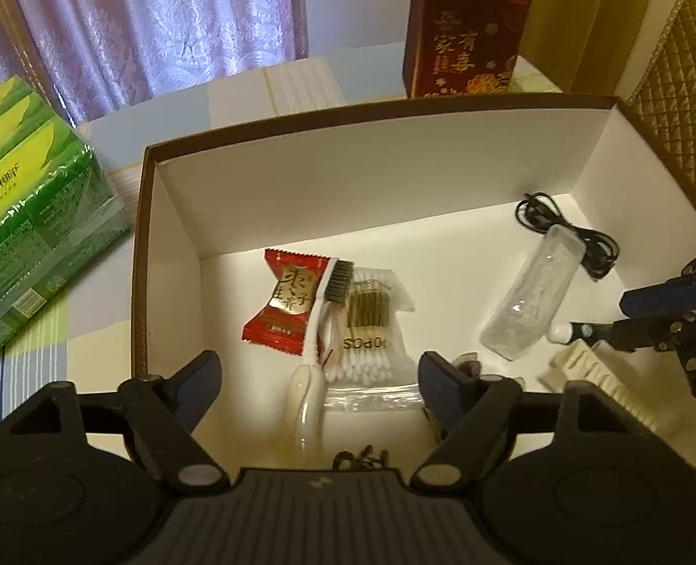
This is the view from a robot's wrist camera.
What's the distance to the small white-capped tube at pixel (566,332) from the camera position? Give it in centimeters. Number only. 26.2
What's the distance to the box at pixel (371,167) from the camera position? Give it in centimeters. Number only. 25.7
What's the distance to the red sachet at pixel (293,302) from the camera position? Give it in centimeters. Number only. 25.3
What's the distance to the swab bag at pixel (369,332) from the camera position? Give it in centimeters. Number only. 24.1
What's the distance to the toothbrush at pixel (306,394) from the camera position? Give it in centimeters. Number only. 24.0
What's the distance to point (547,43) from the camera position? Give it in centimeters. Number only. 55.5
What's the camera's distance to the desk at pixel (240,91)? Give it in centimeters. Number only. 40.8
